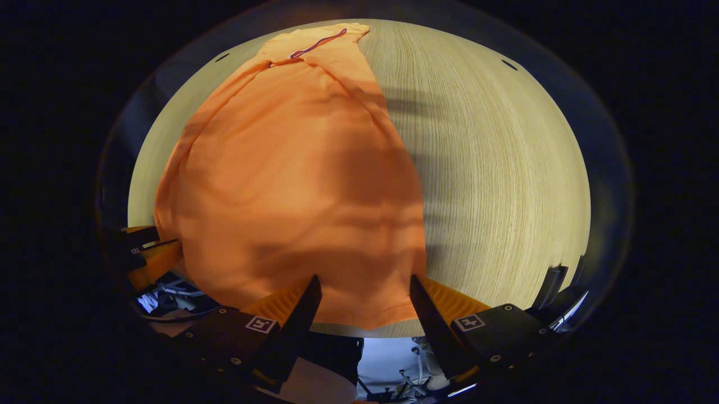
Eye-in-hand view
### Can you tell how far the worktop at [494, 185] is from the camera?
a: 0.04 m b: 0.14 m c: 0.07 m
b

### Can you tell how far the point at [289, 322] is from the camera?
a: 0.22 m b: 0.13 m c: 0.08 m d: 0.37 m
c

### Can you tell how far the point at [500, 154] is from the camera?
a: 0.14 m b: 0.06 m
a

### Can you tell how far the point at [271, 302] is from the camera?
a: 0.06 m b: 0.09 m c: 0.04 m
b

### Can you tell how far the point at [254, 267] is from the camera?
a: 0.13 m b: 0.08 m
a

